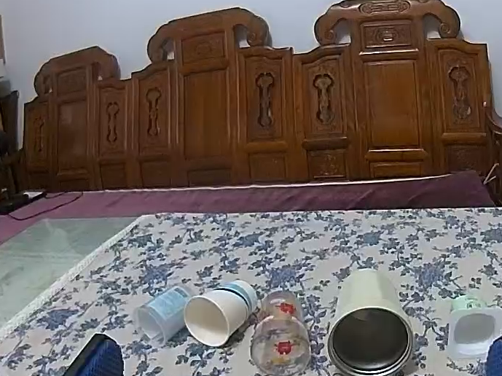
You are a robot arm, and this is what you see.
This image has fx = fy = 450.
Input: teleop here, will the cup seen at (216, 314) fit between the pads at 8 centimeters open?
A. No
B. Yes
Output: B. Yes
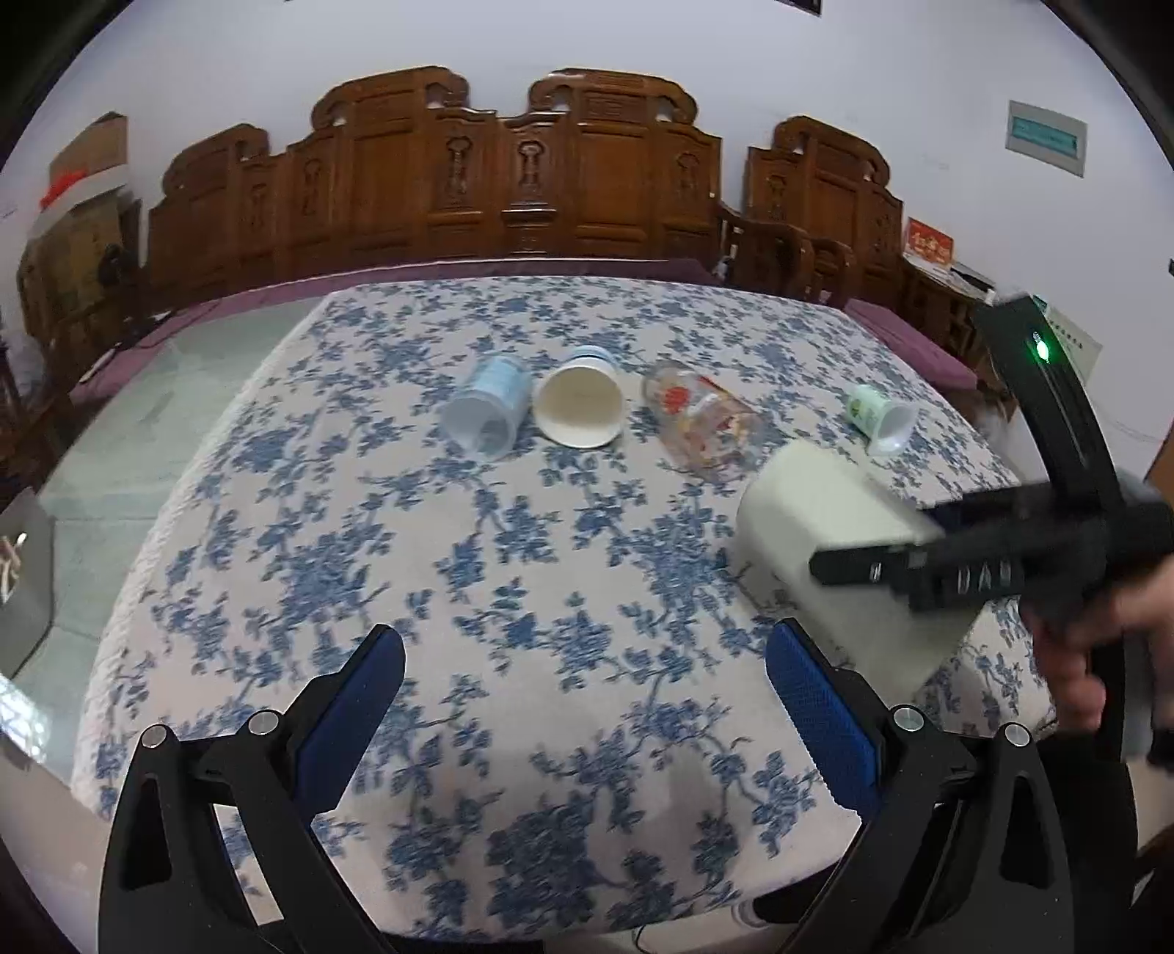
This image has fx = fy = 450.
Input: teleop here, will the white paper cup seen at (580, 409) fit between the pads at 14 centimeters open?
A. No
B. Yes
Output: B. Yes
